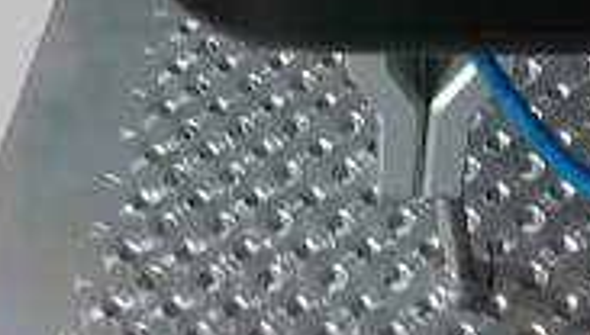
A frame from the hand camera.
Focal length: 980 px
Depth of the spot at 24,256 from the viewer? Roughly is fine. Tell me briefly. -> The depth of the spot at 24,256 is 34 cm.
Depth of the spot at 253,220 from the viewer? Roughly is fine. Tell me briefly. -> The depth of the spot at 253,220 is 32 cm.
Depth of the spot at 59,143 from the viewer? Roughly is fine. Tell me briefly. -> The depth of the spot at 59,143 is 36 cm.
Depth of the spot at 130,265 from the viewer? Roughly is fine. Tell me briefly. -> The depth of the spot at 130,265 is 32 cm.
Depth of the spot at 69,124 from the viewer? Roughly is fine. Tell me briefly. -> The depth of the spot at 69,124 is 37 cm.
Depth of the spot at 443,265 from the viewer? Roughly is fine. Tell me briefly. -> The depth of the spot at 443,265 is 30 cm.
